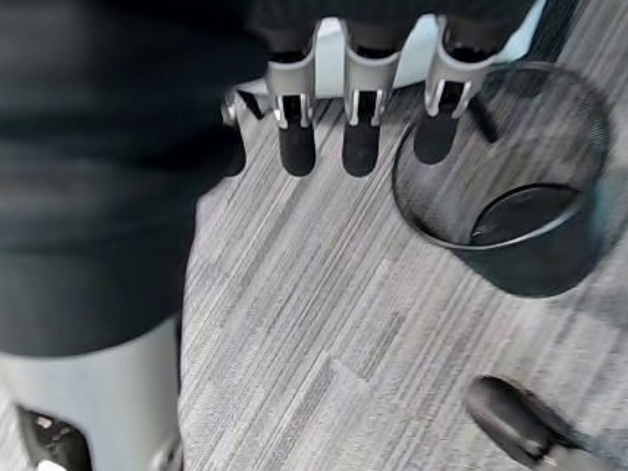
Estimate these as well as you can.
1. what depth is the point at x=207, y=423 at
77.4 centimeters.
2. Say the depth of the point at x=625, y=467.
50.6 centimeters.
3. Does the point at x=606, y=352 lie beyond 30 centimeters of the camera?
Yes.
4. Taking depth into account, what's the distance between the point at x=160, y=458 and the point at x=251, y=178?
92.8 centimeters.
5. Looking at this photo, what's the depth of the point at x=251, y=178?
97.3 centimeters.
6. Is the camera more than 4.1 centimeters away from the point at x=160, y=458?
Yes.
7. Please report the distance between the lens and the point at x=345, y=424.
66.0 centimeters.
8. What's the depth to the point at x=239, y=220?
93.8 centimeters.
